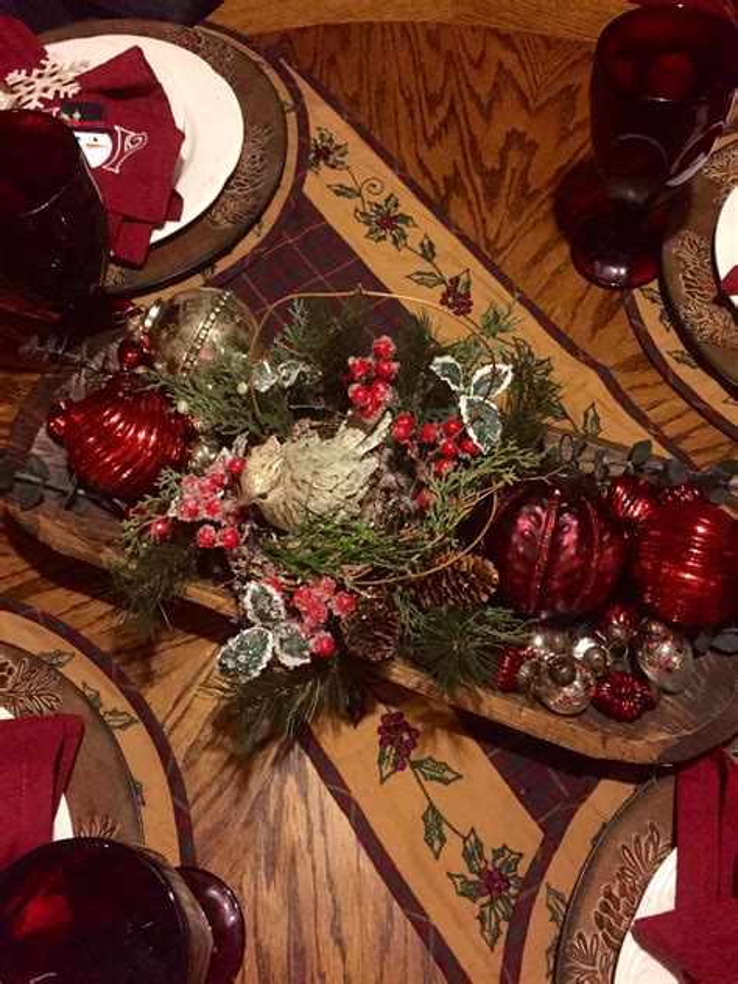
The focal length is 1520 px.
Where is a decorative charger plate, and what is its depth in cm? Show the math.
Location: (245, 173)
Edge pixels: (201, 30), (210, 260)
Apparent size = sqrt((210 - 201)**2 + (260 - 30)**2) = 230 px
Actual size ~ 26.7 cm
Distance from the camera = focal length * actual size / apparent size = 1520 * 26.7 / 230 = 176.5 cm
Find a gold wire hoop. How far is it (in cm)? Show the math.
Location: (425, 305)
Edge pixels: (329, 293), (460, 558)
Apparent size = sqrt((460 - 329)**2 + (558 - 293)**2) = 296 px
Actual size ~ 33.2 cm
Distance from the camera = focal length * actual size / apparent size = 1520 * 33.2 / 296 = 170.5 cm
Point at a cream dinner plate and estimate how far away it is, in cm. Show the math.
Location: (187, 109)
Edge pixels: (125, 35), (224, 182)
Apparent size = sqrt((224 - 125)**2 + (182 - 35)**2) = 177 px
Actual size ~ 20.7 cm
Distance from the camera = focal length * actual size / apparent size = 1520 * 20.7 / 177 = 177.8 cm
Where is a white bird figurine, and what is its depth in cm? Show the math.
Location: (312, 474)
Edge pixels: (243, 499), (388, 430)
Apparent size = sqrt((388 - 243)**2 + (499 - 430)**2) = 161 px
Actual size ~ 15.8 cm
Distance from the camera = focal length * actual size / apparent size = 1520 * 15.8 / 161 = 149.2 cm
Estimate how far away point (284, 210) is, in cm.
178.9
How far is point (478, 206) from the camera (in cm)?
179.4
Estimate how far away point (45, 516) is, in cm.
161.0
